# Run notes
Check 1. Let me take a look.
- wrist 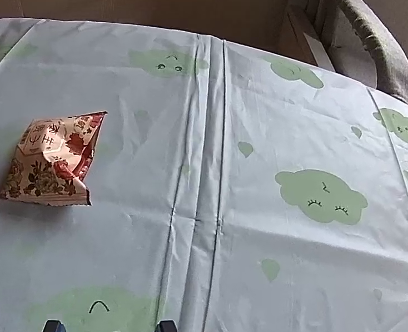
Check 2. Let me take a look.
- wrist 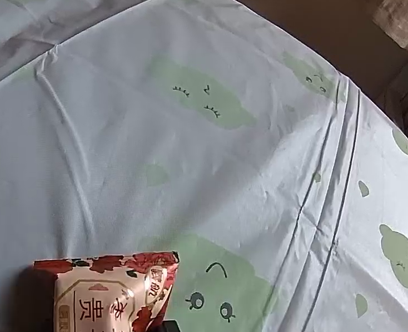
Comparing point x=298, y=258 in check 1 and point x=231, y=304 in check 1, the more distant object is point x=298, y=258 in check 1.
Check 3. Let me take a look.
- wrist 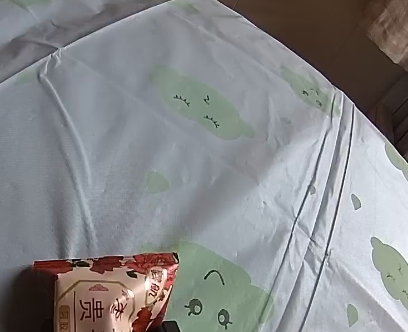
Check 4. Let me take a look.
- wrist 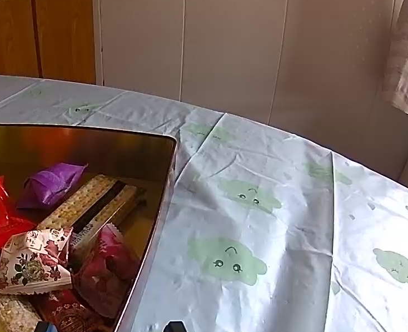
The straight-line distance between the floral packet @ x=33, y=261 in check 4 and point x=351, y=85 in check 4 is 128.6 centimeters.
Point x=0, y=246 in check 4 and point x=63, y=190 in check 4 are 7.2 centimeters apart.
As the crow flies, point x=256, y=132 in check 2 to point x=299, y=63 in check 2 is 12.9 centimeters.
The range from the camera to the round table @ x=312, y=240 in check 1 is 19.9 centimeters.
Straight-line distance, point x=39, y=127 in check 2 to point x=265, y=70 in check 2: 17.8 centimeters.
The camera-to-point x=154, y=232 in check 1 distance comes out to 18.1 centimeters.
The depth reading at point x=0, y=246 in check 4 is 21.7 centimeters.
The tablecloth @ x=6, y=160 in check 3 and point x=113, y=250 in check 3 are 6.2 centimeters apart.
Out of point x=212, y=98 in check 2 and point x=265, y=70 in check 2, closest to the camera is point x=212, y=98 in check 2.
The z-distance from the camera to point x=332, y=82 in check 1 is 32.4 centimeters.
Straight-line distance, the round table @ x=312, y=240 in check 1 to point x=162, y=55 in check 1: 19.8 centimeters.
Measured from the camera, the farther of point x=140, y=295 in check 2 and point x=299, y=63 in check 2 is point x=299, y=63 in check 2.
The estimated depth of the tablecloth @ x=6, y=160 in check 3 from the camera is 13.1 centimeters.
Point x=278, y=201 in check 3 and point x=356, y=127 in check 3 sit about 16.6 centimeters from each other.
